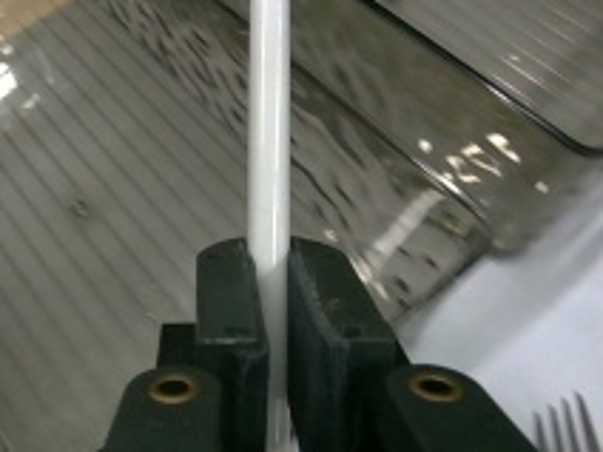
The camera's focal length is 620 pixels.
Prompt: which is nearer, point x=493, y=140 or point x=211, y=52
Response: From the camera's viewpoint, the closer of point x=493, y=140 and point x=211, y=52 is point x=493, y=140.

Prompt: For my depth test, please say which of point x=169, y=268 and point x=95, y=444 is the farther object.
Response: Comparing point x=95, y=444 and point x=169, y=268, the more distant object is point x=169, y=268.

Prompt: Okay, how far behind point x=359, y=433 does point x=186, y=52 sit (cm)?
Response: Relative to the camera, point x=186, y=52 is deeper than point x=359, y=433 by 22.1 cm.

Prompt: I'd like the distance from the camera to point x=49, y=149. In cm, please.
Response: Looking through the camera, point x=49, y=149 is about 26.7 cm away.

